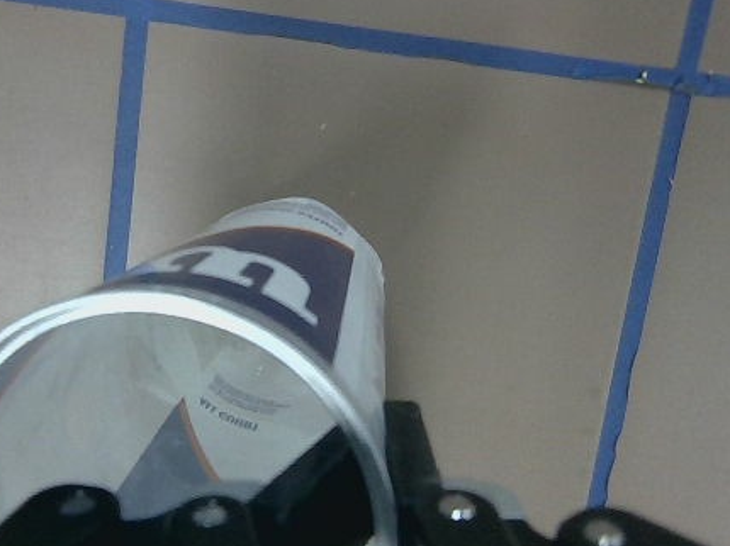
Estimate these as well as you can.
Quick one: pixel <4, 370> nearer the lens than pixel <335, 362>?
No.

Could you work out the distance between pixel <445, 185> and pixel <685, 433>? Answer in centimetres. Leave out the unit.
16.7

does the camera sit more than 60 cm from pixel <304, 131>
No.

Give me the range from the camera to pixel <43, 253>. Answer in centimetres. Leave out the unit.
34.5

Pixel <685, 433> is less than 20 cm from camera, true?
No.

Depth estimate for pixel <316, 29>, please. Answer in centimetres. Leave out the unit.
33.9

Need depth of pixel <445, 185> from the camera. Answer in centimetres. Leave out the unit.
35.7

